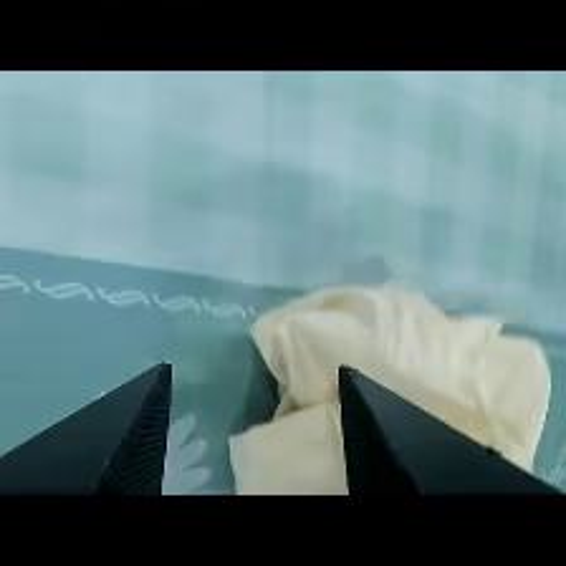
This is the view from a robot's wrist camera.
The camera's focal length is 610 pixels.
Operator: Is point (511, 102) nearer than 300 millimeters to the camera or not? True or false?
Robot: false
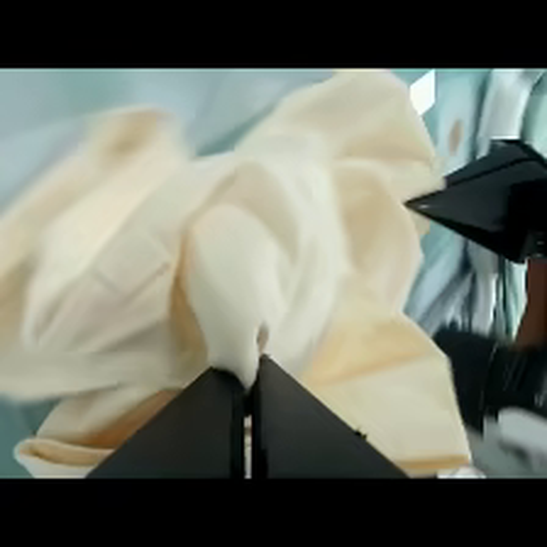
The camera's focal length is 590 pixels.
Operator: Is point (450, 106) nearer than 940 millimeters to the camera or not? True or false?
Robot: true
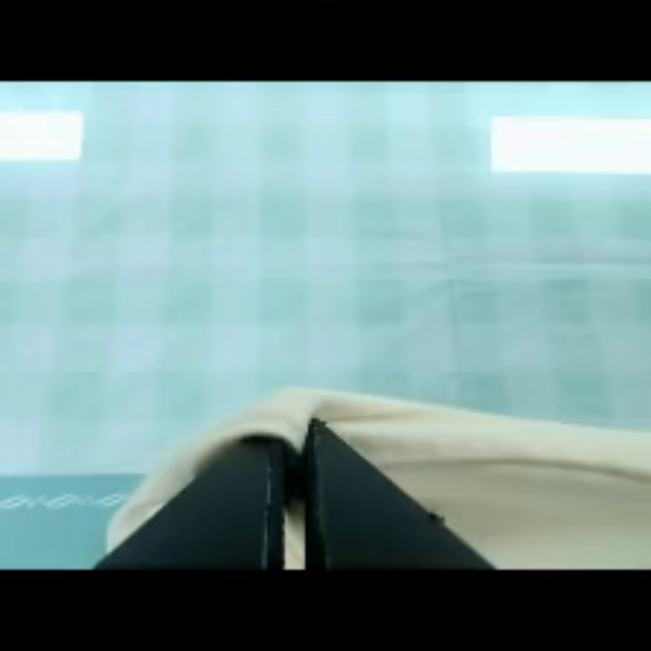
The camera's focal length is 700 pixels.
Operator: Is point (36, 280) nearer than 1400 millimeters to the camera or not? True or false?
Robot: true
